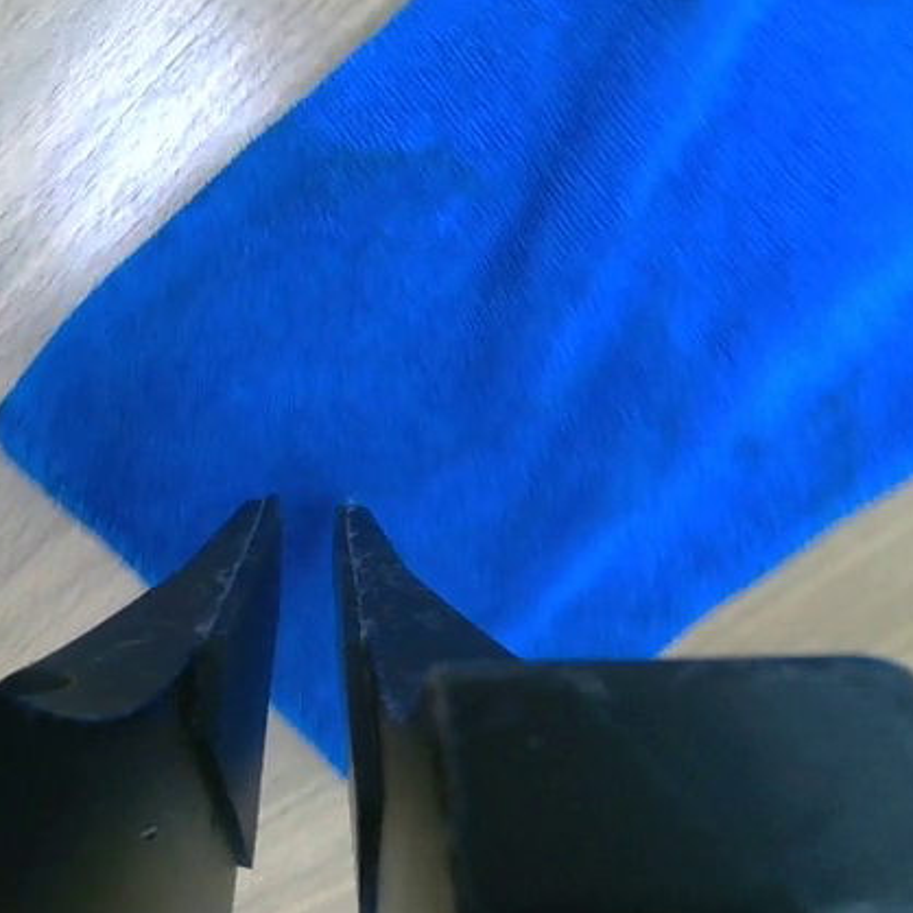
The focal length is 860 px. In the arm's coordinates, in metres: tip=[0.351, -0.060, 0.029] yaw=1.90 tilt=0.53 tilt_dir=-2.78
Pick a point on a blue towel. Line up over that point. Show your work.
Blue towel: at (630, 265)
Spot straight below the gripper: (308, 488)
Gap right in the image ≈ 0.056 m
Gap up in the image ≈ 0.041 m
Image right, in the arm's axes = (cos(yaw), sin(yaw)) = (cos(1.90), sin(1.90)) = (-0.323, 0.946)
Image up, in the arm's axes = (-sin(yaw), cos(yaw)) = (-0.946, -0.323)
Move = gap right × image right + gap up × image up = 0.056 × (-0.323, 0.946) + 0.041 × (-0.946, -0.323) = (-0.057, 0.040) m
Target = tip + move = (0.351, -0.060) + (-0.057, 0.040) = (0.294, -0.020) m
Distance to move = √((-0.057)² + 0.040²) = 0.070 m
Lined up already (within 0.02 m)? 0.070 ≥ 0.02, so no
